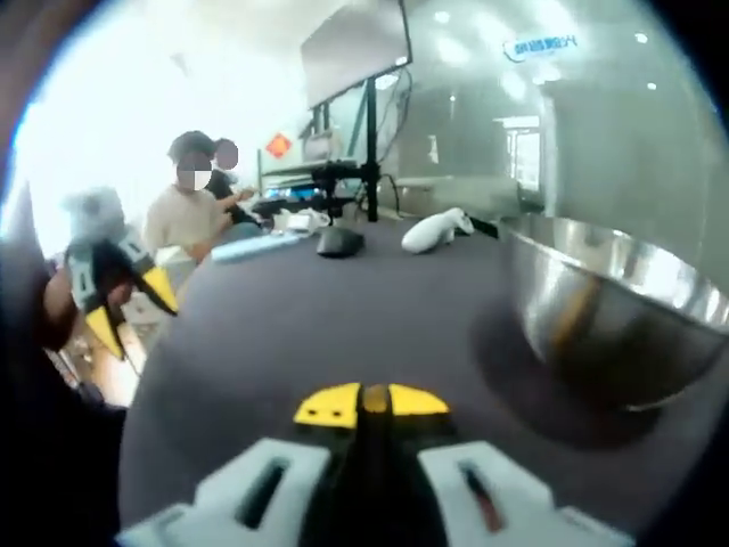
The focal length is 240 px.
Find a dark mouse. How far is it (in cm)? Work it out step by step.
Pixel: (338, 239)
Edge pixels: (318, 242), (363, 242)
Span in the image = 363 - 318 = 45 px
Actual span ≈ 7.2 cm
Distance = focal length × actual span / span in the image = 240 × 7.2 / 45 = 38.4 cm
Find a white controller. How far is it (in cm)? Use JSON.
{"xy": [439, 230], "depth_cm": 38.0}
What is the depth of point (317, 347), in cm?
16.5
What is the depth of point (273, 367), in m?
0.143
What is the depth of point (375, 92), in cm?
65.1
